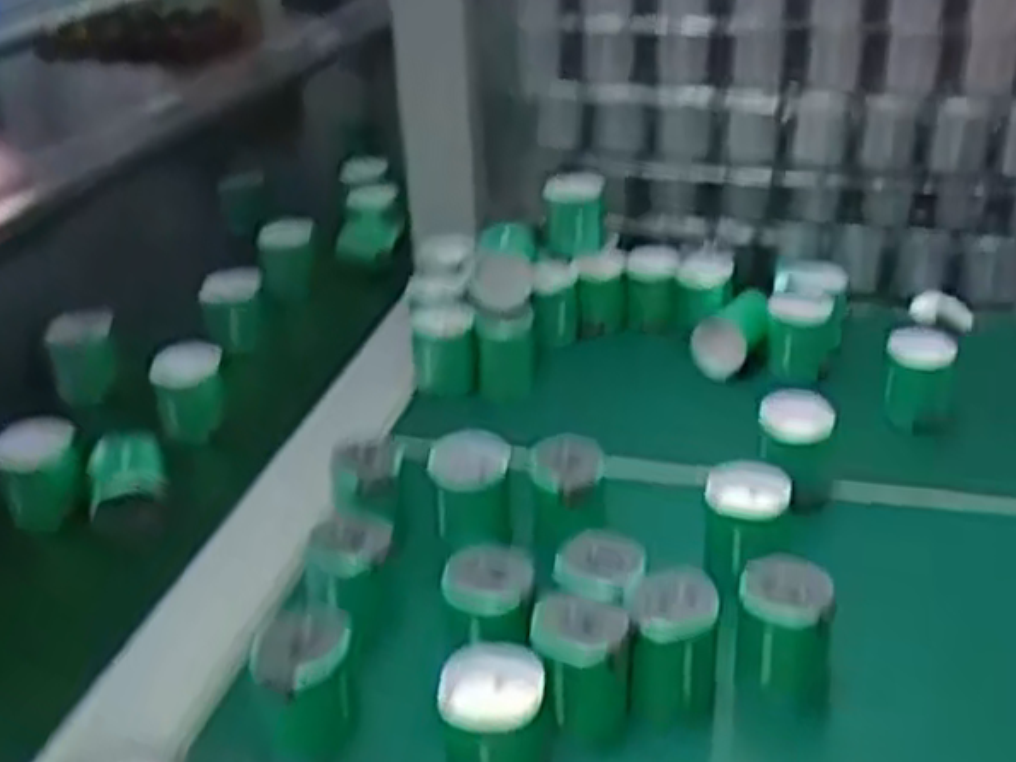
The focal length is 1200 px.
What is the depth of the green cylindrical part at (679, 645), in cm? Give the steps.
Opposite edges: (674, 566), (674, 724)
Actual size ≈ 5.1 cm
Apparent size = 724 - 566 = 158 px
Depth = focal length × actual size / apparent size = 1200 × 5.1 / 158 = 38.7 cm
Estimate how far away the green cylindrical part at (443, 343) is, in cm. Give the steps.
Opposite edges: (443, 302), (443, 397)
Actual size ≈ 4.6 cm
Apparent size = 397 - 302 = 95 px
Depth = focal length × actual size / apparent size = 1200 × 4.6 / 95 = 58.1 cm
